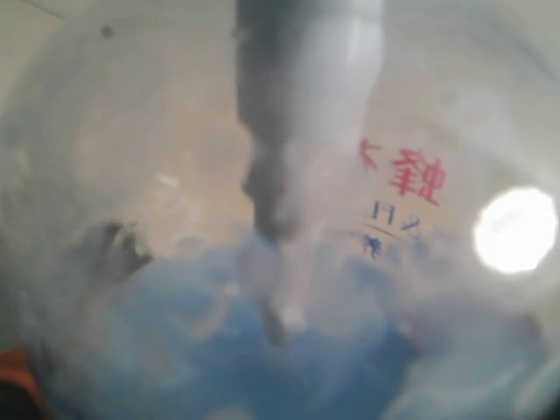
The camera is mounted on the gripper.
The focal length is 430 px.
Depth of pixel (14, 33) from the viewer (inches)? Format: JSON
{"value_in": 17.3}
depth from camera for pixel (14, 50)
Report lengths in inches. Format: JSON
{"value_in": 16.4}
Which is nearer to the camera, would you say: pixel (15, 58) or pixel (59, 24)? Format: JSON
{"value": "pixel (15, 58)"}
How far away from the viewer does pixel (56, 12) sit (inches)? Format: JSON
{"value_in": 18.9}
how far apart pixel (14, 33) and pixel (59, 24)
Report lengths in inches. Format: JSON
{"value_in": 2.0}
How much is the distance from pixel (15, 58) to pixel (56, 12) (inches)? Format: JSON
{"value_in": 4.1}
